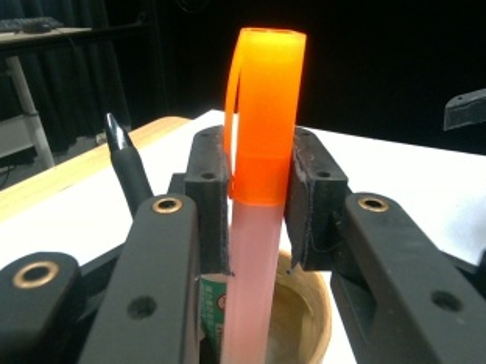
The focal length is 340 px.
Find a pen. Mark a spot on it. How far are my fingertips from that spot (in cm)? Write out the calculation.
Where the fingertips would meet: pixel (249, 163), depth ~ 10.8 cm
Pen: pixel (125, 156), depth ~ 13.6 cm
Forward = object depth - fingertip depth = 13.6 - 10.8 = 2.8 cm
Right of the fingertips ~ -4.9 cm
Down from the fingertips ~ -0.4 cm
Straight-line distance = sqrt(forward**2 + right**2 + down**2) = sqrt(2.8**2 + (-4.9)**2 + (-0.4)**2) = 5.7 cm
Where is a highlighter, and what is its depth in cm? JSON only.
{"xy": [268, 53], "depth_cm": 8.8}
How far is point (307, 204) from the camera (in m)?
0.086
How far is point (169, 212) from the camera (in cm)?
7.6
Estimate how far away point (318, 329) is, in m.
0.122
